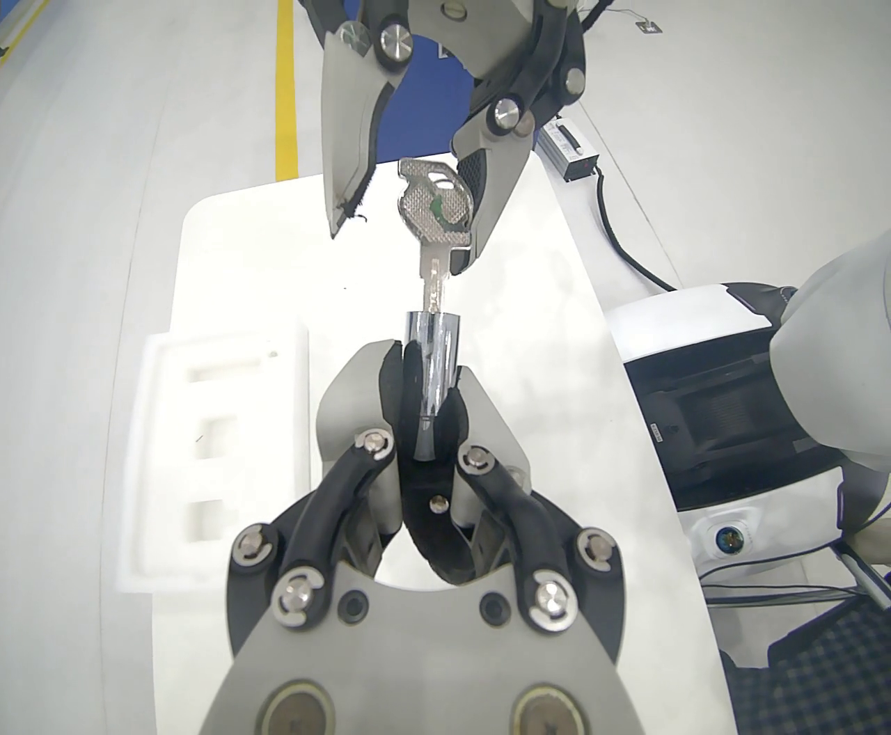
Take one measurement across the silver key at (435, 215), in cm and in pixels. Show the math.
Actual span ≈ 5.1 cm
Edge pixels: (434, 161), (437, 312)
Span in the image = √((437 - 434)² + (312 - 161)²) = 151 px
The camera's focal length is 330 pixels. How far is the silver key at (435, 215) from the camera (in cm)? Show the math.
Depth = focal length · actual span / span in the image = 330 · 5.1 / 151 = 11.1 cm
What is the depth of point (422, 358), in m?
0.11
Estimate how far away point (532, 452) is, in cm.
38.6
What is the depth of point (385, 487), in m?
0.09
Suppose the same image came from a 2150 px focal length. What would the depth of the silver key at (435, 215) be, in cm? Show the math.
Depth = focal length · actual span / span in the image = 2150 · 5.1 / 151 = 72.6 cm
